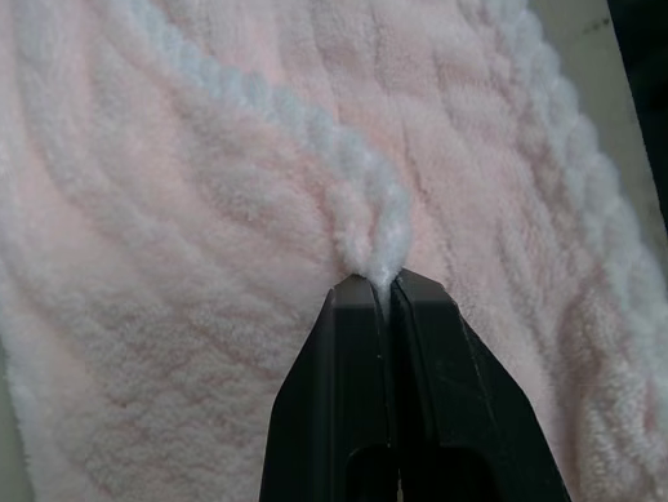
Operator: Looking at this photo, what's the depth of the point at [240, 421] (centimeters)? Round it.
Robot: roughly 10 cm
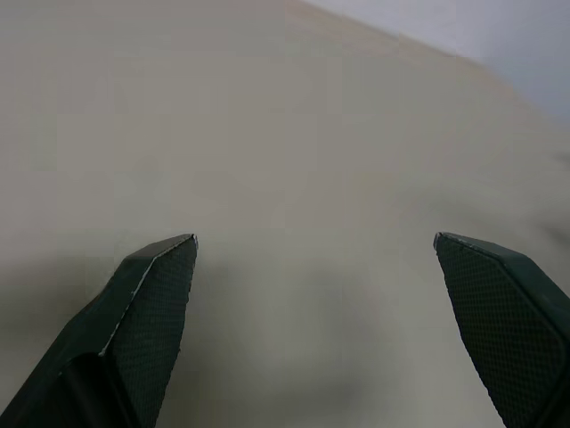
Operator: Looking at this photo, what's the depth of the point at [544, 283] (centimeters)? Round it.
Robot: roughly 7 cm
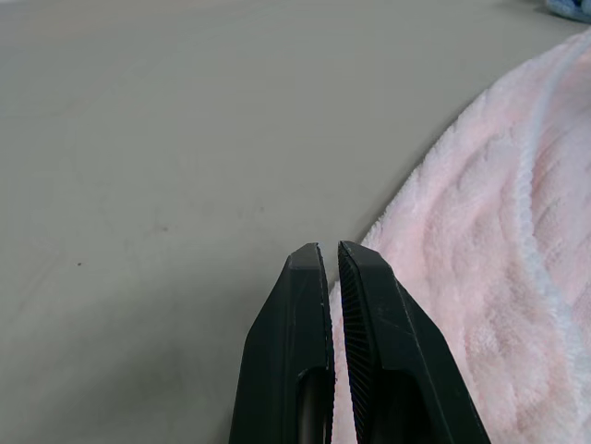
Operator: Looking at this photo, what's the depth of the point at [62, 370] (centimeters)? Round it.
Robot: roughly 14 cm
